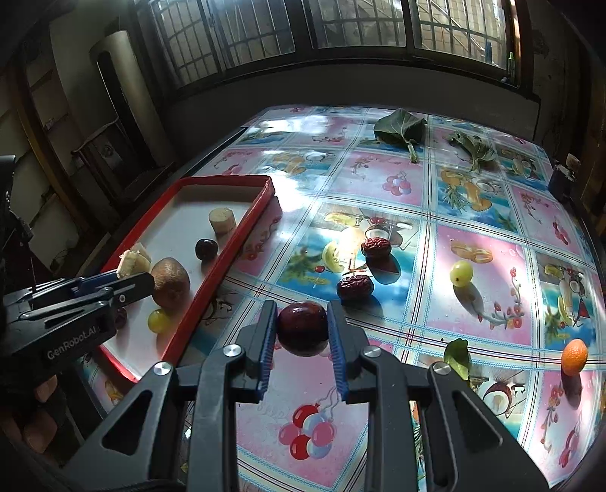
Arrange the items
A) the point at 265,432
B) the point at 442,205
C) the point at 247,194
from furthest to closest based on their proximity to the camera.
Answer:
the point at 247,194 > the point at 442,205 > the point at 265,432

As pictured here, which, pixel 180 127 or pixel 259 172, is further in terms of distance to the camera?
pixel 180 127

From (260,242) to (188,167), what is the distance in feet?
1.097

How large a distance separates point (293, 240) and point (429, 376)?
210 millimetres

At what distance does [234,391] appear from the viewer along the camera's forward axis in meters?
0.063

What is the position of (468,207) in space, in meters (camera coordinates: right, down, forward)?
(0.219, -0.055, 0.242)

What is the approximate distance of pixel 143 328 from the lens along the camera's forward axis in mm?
208

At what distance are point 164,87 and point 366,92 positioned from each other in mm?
1688

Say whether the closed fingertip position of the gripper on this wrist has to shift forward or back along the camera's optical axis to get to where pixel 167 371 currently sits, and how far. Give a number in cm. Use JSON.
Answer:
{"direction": "back", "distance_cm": 6.8}

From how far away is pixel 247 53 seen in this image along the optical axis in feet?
3.968

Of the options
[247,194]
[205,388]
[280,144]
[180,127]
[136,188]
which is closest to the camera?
[205,388]

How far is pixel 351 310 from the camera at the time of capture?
19.3 centimetres

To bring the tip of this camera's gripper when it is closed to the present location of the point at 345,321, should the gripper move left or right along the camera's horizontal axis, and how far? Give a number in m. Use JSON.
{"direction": "right", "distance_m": 0.018}

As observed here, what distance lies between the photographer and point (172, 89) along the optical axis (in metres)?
1.486

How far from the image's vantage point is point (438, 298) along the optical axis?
180mm

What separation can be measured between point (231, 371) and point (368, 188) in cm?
28.3

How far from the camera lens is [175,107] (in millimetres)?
1471

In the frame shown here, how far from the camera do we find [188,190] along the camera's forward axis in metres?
0.369

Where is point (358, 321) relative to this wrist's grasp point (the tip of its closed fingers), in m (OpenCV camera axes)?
(0.047, 0.023, 0.056)

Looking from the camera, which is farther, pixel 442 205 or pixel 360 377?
pixel 442 205

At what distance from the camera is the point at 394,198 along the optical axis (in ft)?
0.898

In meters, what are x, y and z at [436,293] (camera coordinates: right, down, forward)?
(0.124, 0.040, 0.184)

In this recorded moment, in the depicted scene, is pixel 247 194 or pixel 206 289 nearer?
pixel 206 289

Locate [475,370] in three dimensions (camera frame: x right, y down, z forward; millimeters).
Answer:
(142, 98, 129)

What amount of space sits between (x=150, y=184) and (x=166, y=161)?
0.647 metres

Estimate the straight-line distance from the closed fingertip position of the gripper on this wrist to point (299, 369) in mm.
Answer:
68

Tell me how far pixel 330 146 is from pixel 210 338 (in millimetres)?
372
